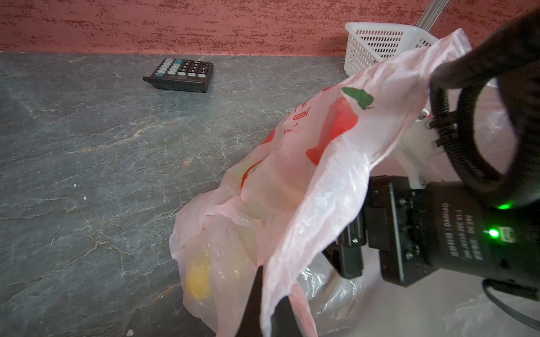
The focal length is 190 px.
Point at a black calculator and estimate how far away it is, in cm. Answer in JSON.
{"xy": [179, 74], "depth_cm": 42.1}
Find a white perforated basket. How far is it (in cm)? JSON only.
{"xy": [377, 41], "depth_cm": 55.3}
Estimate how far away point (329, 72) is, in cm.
56.4
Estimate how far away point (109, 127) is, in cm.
34.7
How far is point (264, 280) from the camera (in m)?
0.07
